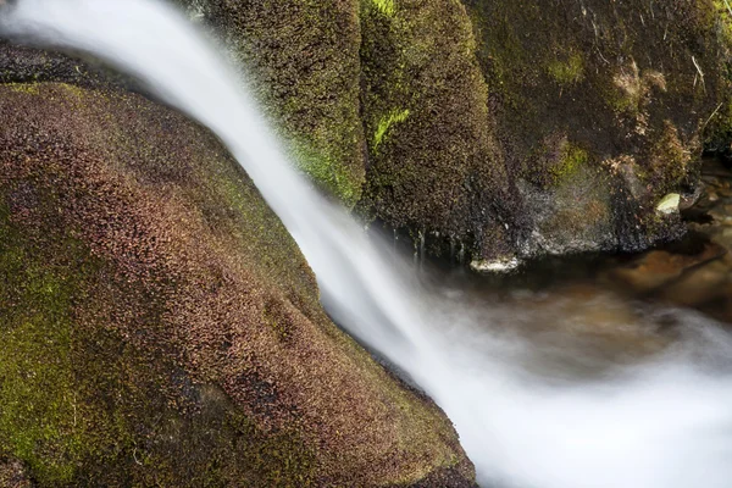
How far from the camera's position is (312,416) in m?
4.43

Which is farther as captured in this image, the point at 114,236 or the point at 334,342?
the point at 334,342

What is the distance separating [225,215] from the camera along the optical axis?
5.04 metres

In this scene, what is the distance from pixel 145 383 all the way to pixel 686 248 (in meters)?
6.71

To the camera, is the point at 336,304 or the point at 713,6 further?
the point at 713,6

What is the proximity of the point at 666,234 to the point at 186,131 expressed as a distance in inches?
227

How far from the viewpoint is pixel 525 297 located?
7.82m

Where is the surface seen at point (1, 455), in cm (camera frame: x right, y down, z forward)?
(-195, 113, 400)

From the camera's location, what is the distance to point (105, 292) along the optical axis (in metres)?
4.12

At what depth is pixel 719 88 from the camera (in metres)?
9.40

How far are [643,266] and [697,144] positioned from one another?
1771mm

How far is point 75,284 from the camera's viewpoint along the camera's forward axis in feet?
13.5

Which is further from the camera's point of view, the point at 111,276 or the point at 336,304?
the point at 336,304

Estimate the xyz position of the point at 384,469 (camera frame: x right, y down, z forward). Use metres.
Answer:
(0.12, 1.39, 4.61)

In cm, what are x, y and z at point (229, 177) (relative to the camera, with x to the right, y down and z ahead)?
(-99, -48, 543)

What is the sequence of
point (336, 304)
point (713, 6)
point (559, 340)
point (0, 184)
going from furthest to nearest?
point (713, 6)
point (559, 340)
point (336, 304)
point (0, 184)

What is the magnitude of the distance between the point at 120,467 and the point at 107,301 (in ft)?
3.01

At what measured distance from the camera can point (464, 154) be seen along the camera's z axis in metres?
7.48

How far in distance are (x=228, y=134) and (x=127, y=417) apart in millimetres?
2789

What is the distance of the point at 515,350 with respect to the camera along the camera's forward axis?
23.6 feet

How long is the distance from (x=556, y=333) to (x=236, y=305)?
4.07 meters

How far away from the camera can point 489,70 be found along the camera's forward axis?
7.60 meters

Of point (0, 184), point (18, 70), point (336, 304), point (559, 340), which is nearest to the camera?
point (0, 184)
